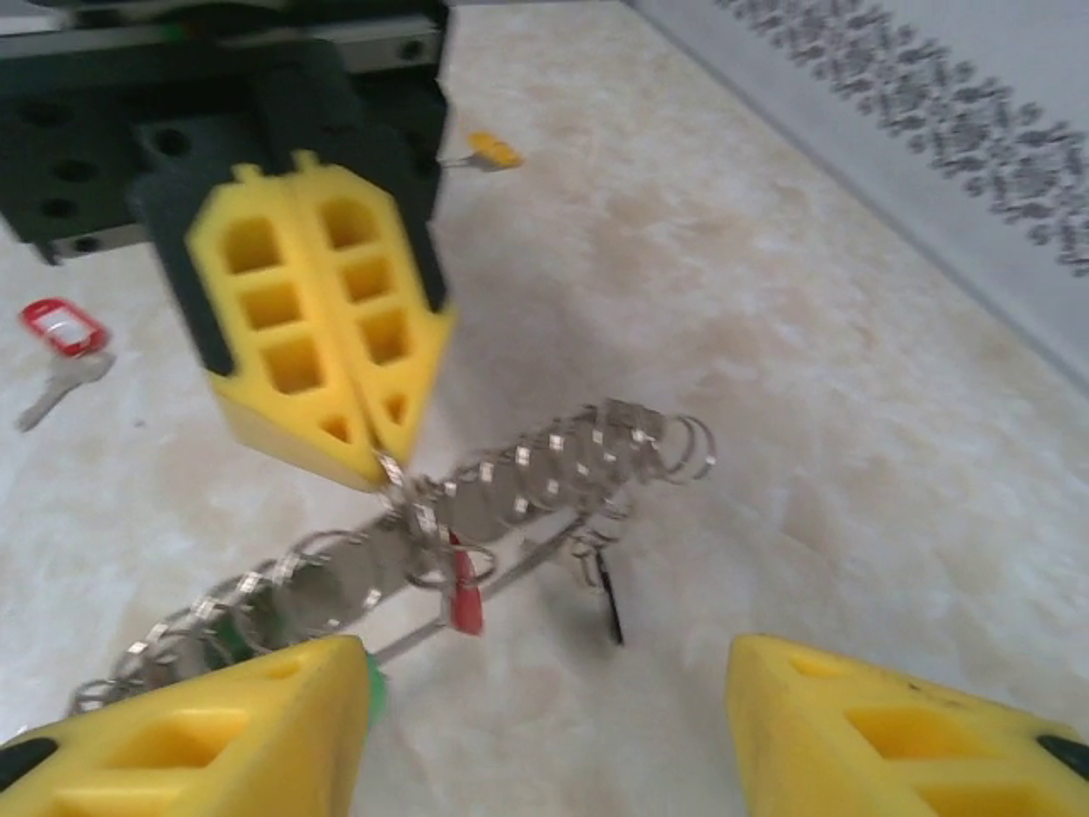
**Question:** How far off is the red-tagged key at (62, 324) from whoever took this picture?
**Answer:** 33.5 cm

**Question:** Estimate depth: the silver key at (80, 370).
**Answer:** 32.1 cm

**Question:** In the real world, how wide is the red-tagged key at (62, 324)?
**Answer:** 2.3 cm

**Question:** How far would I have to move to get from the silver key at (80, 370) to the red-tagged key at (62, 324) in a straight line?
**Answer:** 3.4 cm

